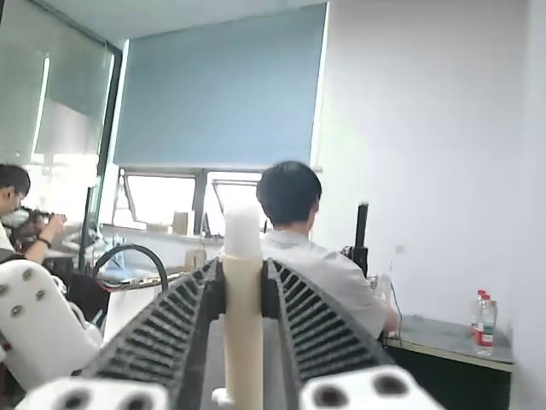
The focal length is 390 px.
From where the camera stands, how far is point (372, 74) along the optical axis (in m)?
2.237

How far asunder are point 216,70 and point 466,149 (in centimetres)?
193.1

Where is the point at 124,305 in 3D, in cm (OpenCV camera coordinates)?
(-8.7, 6.3, 23.4)

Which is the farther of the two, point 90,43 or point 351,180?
point 90,43

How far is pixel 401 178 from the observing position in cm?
201.4

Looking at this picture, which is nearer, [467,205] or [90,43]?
[467,205]

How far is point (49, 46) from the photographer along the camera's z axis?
3182mm

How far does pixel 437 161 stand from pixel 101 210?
2.713 meters

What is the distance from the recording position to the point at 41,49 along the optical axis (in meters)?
3.141

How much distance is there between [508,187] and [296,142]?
1.219m

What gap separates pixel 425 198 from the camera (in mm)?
1928

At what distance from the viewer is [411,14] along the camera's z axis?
7.239 feet

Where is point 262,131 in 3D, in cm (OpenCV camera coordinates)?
(-4.0, -48.1, 266.1)

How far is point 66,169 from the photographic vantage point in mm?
3241

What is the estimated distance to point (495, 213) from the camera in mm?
1747

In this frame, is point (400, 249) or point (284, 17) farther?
point (284, 17)

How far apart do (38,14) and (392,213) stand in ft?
10.441
